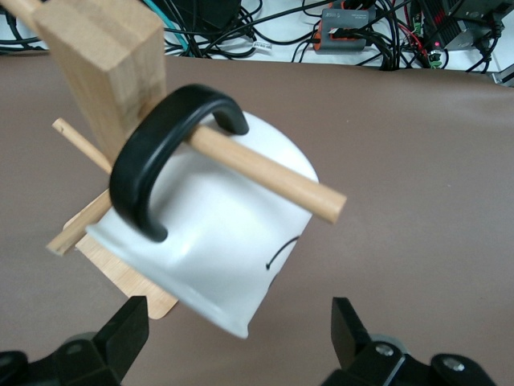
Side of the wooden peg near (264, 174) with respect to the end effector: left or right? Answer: Right
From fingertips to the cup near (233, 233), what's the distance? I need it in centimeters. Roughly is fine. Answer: 6 centimeters
